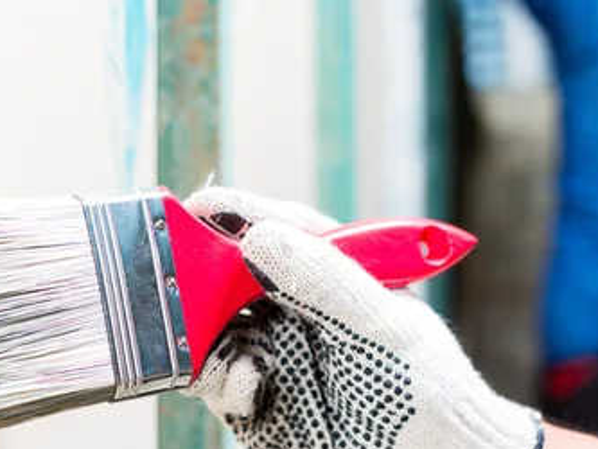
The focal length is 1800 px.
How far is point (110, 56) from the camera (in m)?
0.79
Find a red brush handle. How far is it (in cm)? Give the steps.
Position in the image: (239, 288)
Edges: (178, 281), (476, 241)
Size in pixels = √((476 - 178)² + (281 - 241)²) = 301 px
Real size ≈ 12.1 cm
Distance = focal length · real size / size in pixels = 1800 · 12.1 / 301 = 72.4 cm
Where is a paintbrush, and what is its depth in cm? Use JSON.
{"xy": [115, 295], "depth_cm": 69.2}
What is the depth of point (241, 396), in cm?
74.2
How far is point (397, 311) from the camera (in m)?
0.73
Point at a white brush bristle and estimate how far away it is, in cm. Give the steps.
Position in the image: (22, 309)
Edges: (8, 200), (36, 415)
Size in pixels = √((36 - 8)² + (415 - 200)²) = 217 px
Real size ≈ 8.1 cm
Distance = focal length · real size / size in pixels = 1800 · 8.1 / 217 = 67.2 cm
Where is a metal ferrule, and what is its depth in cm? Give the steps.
Position in the image: (139, 293)
Edges: (121, 194), (157, 390)
Size in pixels = √((157 - 121)² + (390 - 194)²) = 199 px
Real size ≈ 7.7 cm
Distance = focal length · real size / size in pixels = 1800 · 7.7 / 199 = 69.6 cm
